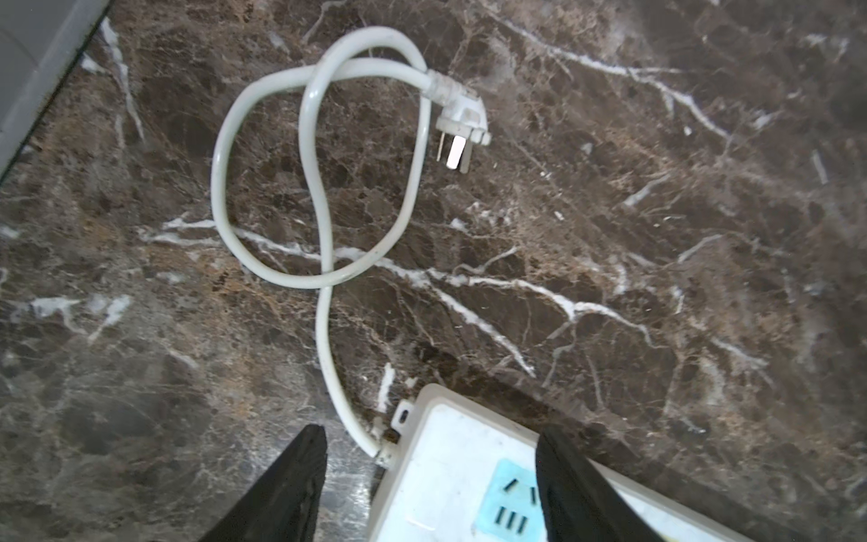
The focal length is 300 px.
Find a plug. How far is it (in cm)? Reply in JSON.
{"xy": [462, 123], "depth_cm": 16.5}
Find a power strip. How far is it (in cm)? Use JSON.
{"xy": [455, 492], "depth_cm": 14.9}
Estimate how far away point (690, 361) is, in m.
0.206
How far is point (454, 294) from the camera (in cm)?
18.6
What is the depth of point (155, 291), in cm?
16.3
